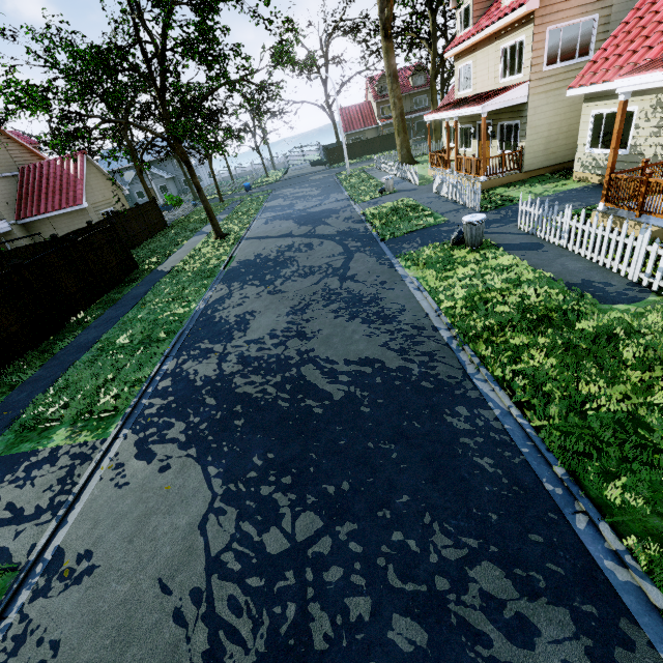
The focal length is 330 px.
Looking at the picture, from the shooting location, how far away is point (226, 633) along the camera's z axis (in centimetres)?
339

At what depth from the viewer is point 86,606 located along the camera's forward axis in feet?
12.8

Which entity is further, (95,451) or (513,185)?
(513,185)

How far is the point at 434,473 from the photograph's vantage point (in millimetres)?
4383

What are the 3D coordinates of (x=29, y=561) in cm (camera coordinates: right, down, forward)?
(-413, 315, 453)

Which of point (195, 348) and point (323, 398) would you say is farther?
point (195, 348)

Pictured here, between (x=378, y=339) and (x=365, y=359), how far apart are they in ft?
2.51

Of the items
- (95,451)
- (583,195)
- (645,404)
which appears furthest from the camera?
(583,195)

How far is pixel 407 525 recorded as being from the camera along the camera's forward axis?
3906 mm

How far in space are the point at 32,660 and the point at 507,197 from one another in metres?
17.4

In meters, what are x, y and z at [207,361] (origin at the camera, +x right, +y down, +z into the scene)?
(-3.05, 0.73, 8.16)

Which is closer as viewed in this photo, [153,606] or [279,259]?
[153,606]

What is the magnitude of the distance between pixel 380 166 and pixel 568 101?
59.7 feet

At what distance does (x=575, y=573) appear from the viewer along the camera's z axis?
10.6 feet

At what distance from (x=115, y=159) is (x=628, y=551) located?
60.7 feet

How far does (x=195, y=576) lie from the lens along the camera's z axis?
3934 millimetres

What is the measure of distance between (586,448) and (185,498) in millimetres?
5497

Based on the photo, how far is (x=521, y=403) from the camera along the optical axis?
511 cm

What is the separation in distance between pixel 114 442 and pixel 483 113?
58.0ft

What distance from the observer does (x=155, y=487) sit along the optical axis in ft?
17.0

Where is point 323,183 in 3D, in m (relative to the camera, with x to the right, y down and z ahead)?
(-0.76, -14.38, 32.28)

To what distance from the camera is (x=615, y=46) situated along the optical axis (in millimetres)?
11148

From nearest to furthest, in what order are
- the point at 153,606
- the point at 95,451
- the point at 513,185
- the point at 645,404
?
the point at 153,606 < the point at 645,404 < the point at 95,451 < the point at 513,185
